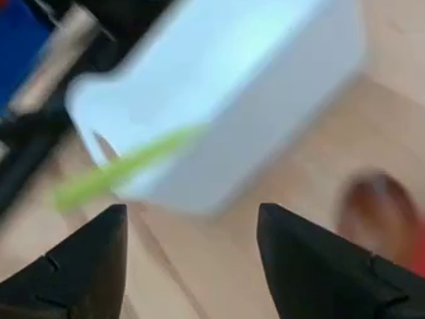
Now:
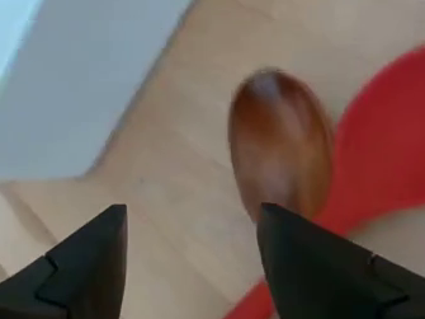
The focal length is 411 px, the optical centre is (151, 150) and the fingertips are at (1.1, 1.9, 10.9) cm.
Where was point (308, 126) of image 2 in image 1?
[404, 220]
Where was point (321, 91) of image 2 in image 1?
[417, 196]
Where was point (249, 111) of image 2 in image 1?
[358, 199]
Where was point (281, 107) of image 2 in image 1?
[385, 203]
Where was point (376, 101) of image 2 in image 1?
out of view
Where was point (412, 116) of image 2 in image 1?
out of view
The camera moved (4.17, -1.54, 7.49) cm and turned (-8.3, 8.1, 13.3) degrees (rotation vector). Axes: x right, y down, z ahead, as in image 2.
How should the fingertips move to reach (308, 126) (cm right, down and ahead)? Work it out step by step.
Same point in image 1: (404, 220)
Lens distortion: small, but the shift is too small to rely on once the turn is undone
Depth by eye ≈ 15.4 cm
Right of the camera = (x - centre x) × depth / focal length = (308 - 151) × 15.4 / 411 = 5.9 cm
Down from the camera = (y - centre y) × depth / focal length = (126 - 150) × 15.4 / 411 = -0.9 cm
From the fingertips = (right, down, depth) - fingertips = (5.9, -0.9, 15.4) - (1.1, 1.9, 10.9) = (4.8, -2.8, 4.5) cm
Between the fingers? no
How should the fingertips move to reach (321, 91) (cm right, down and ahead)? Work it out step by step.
Same point in image 1: (417, 196)
Lens distortion: small, but the shift is too small to rely on once the turn is undone
Depth by eye ≈ 16.9 cm
Right of the camera = (x - centre x) × depth / focal length = (321 - 151) × 16.9 / 411 = 7.0 cm
Down from the camera = (y - centre y) × depth / focal length = (91 - 150) × 16.9 / 411 = -2.4 cm
From the fingertips = (right, down, depth) - fingertips = (7.0, -2.4, 16.9) - (1.1, 1.9, 10.9) = (5.9, -4.3, 6.0) cm
Between the fingers? no
